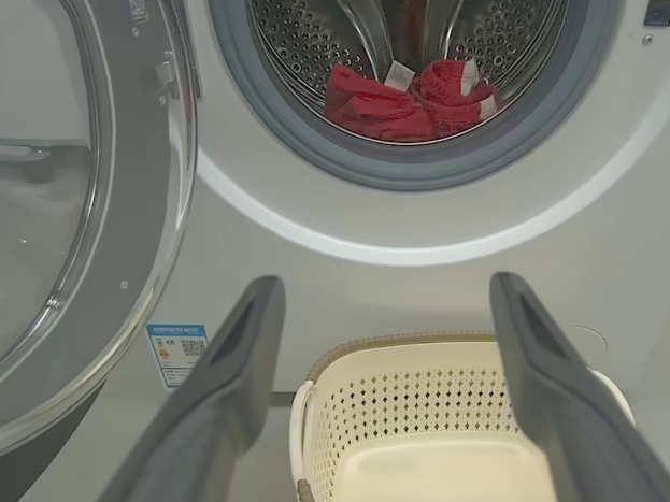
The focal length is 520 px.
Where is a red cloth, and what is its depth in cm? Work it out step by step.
Pixel: (457, 109)
Edges: (427, 109), (481, 78)
Span in the image = sqrt((481 - 427)^2 + (109 - 78)^2) = 62 px
True span: about 6.4 cm
Depth = focal length * true span / span in the image = 520 * 6.4 / 62 = 53.7 cm
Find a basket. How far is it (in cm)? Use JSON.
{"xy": [418, 467], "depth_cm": 56.8}
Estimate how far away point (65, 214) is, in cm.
29.9
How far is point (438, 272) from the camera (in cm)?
51.9
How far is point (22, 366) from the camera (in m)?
0.258
